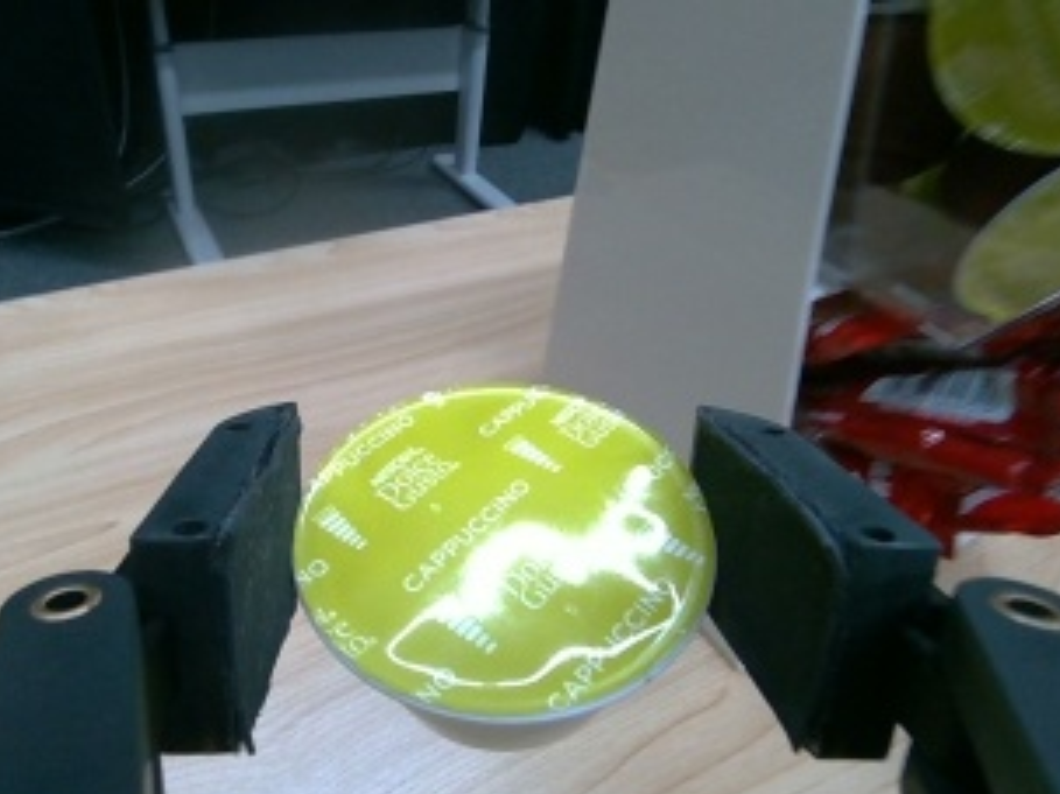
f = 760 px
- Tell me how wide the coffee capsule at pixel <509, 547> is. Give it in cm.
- It measures about 4.8 centimeters.
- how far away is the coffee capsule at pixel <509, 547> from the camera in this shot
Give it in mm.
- Roughly 85 millimeters.
